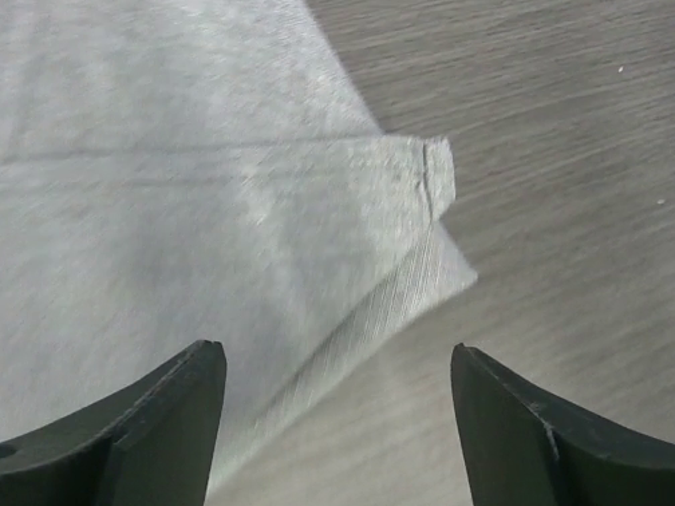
The horizontal offset in the image from the tool tip to the cloth at pixel (147, 182) is 65 mm to the left.
The distance between the camera and the cloth at pixel (147, 182) comes out to 179 mm.
